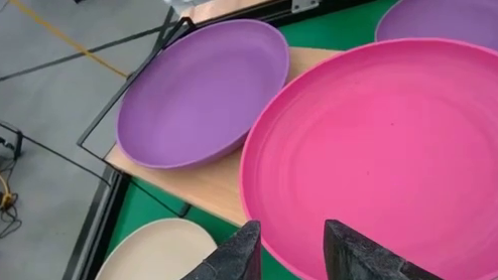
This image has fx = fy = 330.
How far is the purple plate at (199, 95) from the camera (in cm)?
34.8
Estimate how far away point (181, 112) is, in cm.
35.7
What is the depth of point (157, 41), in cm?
253.1
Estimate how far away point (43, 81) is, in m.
2.999
